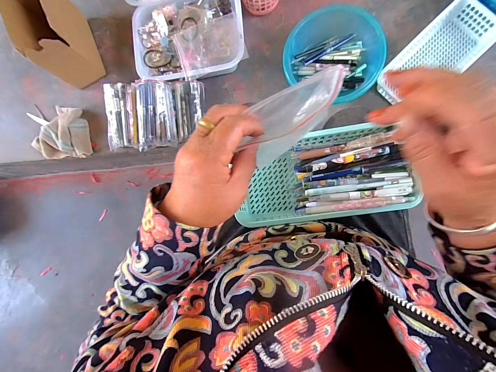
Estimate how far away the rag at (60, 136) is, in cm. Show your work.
Endpoints: (31, 144), (92, 144)
True size ≈ 18.0 cm
Apparent size = 92 - 31 = 61 px
Focal length ≈ 240 px
Depth = focal length · true size / apparent size = 240 · 18.0 / 61 = 70.8 cm
